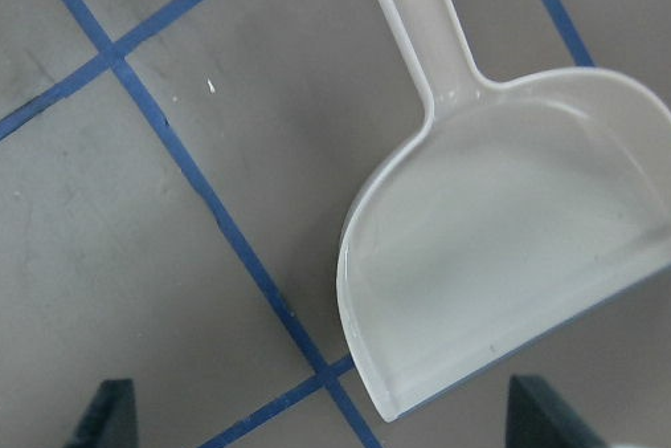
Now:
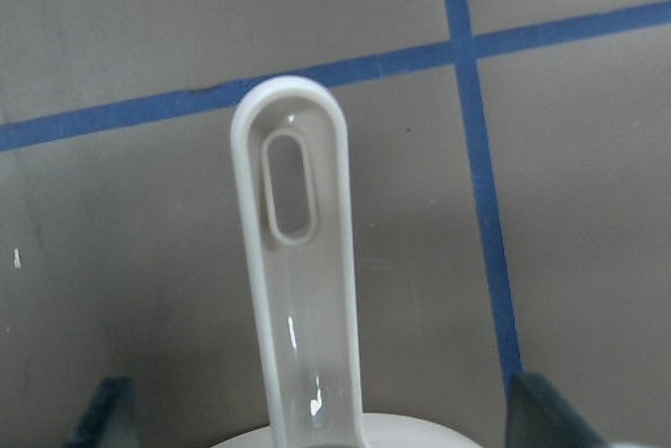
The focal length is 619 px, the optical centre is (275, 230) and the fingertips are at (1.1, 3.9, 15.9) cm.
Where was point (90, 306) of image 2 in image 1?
[267, 101]
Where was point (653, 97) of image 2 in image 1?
out of view
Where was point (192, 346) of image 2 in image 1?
[342, 103]
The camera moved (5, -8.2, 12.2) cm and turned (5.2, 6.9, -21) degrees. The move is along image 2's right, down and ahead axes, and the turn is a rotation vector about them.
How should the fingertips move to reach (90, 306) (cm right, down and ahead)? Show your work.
Match in image 1: (267, 101)
Lens distortion: small
Without the rotation = (267, 101) rotated by (-5.2, -6.9, 21) degrees = (231, 149)
Parallax in y = 149 - 306 = -157 px
Pixels from centre = 149 - 230 = -81 px
Depth = (focal length * move down - pixels from centre * move ahead) / parallax = (619 * (-8.2) - (-81) * 12.2) / (-157) = (-5075.8 - (-988.2)) / (-157) = -4087.6 / (-157) = 26.0 cm
Right of the camera = (x - centre x) * depth / focal length = (90 - 275) * 26.0 / 619 = -7.8 cm
Down from the camera = (y - centre y) * depth / focal length = (306 - 230) * 26.0 / 619 = 3.2 cm
Offset = (right, down, depth) - fingertips = (-7.8, 3.2, 26.0) - (1.1, 3.9, 15.9) = (-8.9, -0.7, 10.1) cm
If I closed now, would that point be between the fingertips? no
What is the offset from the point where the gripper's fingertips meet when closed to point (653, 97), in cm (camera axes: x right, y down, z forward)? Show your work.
Match in image 1: out of view, so can't triangulate
Depth ≈ 27.1 cm
Right of the camera = (x - centre x) * depth / focal length = (653 - 275) * 27.1 / 619 = 16.5 cm
Down from the camera = (y - centre y) * depth / focal length = (97 - 230) * 27.1 / 619 = -5.8 cm
Offset = (right, down, depth) - fingertips = (16.5, -5.8, 27.1) - (1.1, 3.9, 15.9) = (15.4, -9.7, 11.2) cm
If I closed now, would that point be between the fingertips? no
